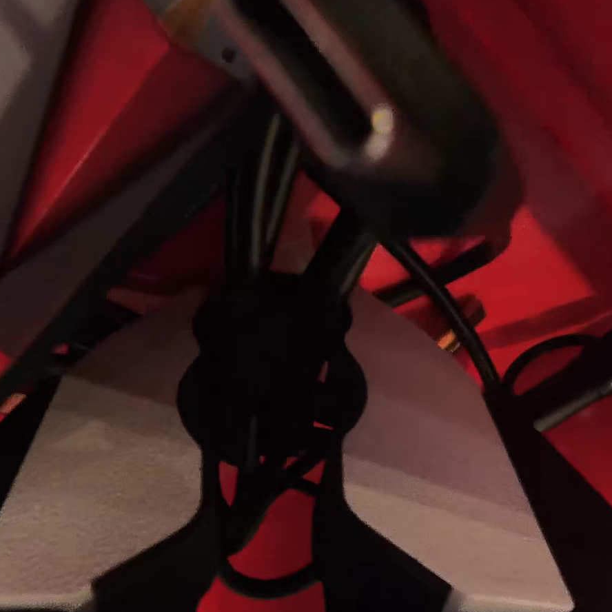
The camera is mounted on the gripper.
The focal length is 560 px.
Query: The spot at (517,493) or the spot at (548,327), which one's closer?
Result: the spot at (517,493)
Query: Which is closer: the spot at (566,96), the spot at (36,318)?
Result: the spot at (566,96)
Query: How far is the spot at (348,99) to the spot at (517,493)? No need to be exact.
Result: 2 inches
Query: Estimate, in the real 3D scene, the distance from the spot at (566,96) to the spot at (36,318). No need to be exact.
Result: 5 inches
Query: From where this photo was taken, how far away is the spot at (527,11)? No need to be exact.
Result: 3 inches
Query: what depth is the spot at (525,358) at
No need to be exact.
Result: 6 inches
